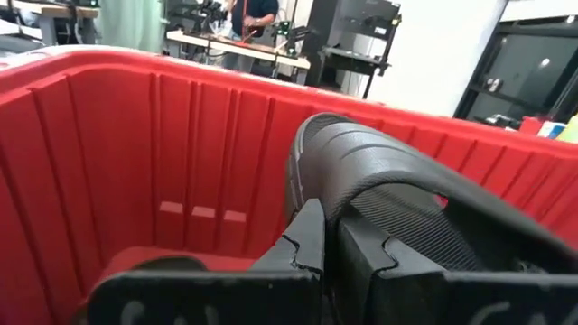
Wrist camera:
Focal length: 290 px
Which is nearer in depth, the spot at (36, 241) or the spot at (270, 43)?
spot at (36, 241)
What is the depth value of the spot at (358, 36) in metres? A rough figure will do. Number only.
2.9
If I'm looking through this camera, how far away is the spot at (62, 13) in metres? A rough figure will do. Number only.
2.4
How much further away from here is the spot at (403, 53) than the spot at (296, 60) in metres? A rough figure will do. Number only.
1.3
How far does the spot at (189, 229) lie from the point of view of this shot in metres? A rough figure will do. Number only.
0.3
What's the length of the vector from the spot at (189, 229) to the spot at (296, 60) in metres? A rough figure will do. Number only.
2.5
